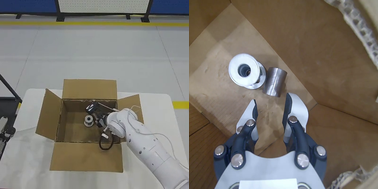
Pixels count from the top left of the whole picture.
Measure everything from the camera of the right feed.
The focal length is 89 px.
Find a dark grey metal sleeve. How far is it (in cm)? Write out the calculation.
Pixel: (274, 82)
Opposite edges: (271, 95), (278, 68)
Size in the image = √((278 - 271)² + (95 - 68)²) = 28 px
Actual size ≈ 5.2 cm
Depth = focal length · actual size / size in the image = 89 · 5.2 / 28 = 16.5 cm
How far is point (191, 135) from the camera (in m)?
0.14
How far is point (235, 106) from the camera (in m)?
0.20
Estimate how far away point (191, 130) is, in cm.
14.8
